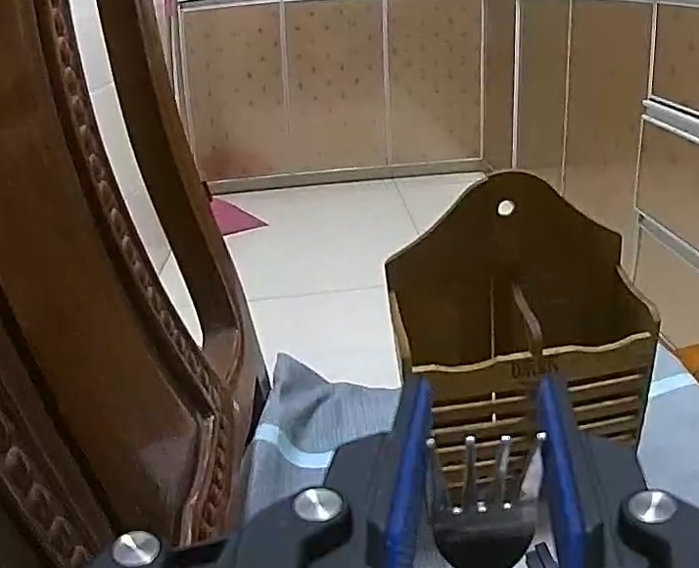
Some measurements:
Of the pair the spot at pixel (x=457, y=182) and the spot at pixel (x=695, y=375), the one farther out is the spot at pixel (x=457, y=182).
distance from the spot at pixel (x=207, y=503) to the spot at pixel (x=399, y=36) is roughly seven feet
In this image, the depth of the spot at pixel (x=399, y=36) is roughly seven feet.
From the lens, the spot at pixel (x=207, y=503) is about one foot away.
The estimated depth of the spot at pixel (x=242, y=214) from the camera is seven feet.
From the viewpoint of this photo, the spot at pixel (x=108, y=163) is one foot away.
